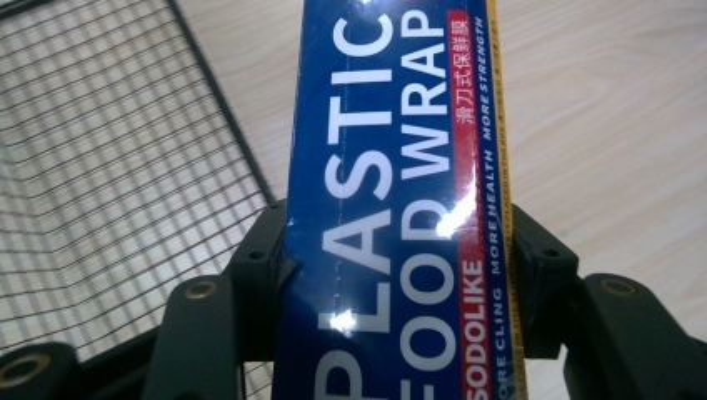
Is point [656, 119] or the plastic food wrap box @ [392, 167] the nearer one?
the plastic food wrap box @ [392, 167]
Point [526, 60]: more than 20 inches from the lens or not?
no
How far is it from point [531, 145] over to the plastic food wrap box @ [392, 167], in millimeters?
226 millimeters
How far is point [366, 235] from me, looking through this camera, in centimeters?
7.8 centimeters
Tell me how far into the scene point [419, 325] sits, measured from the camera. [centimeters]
7.2 centimeters
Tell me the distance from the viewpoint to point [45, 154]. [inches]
9.6 inches
